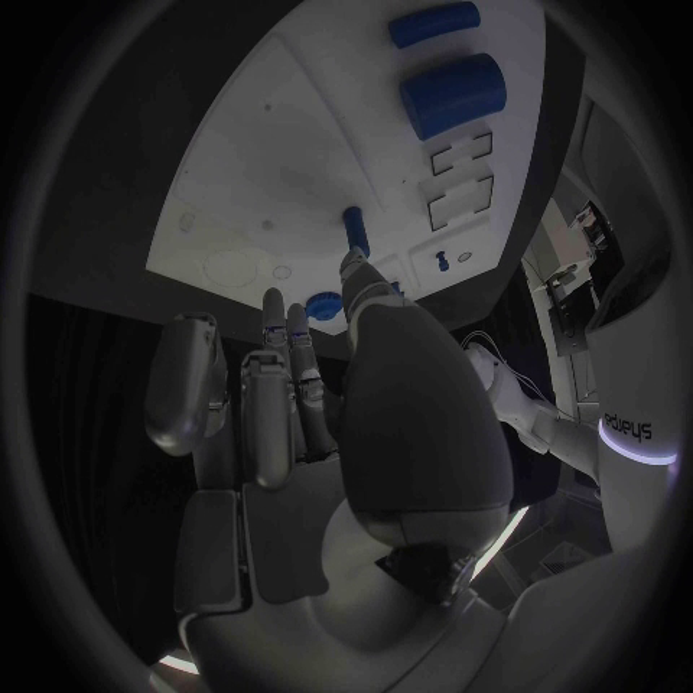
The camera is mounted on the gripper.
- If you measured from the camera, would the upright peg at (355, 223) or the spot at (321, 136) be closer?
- The spot at (321, 136)
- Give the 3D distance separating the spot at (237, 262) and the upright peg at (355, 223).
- 130 millimetres
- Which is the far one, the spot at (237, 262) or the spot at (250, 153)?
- The spot at (237, 262)
